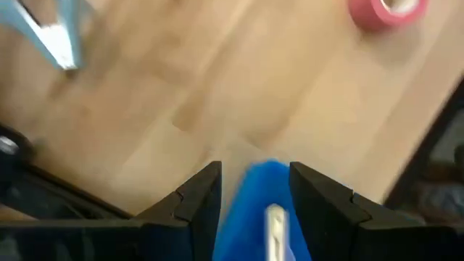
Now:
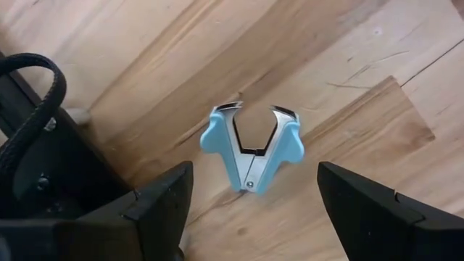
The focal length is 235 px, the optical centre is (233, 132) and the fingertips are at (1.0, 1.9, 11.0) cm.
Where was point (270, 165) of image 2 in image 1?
[72, 35]
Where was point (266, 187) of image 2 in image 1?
[81, 57]
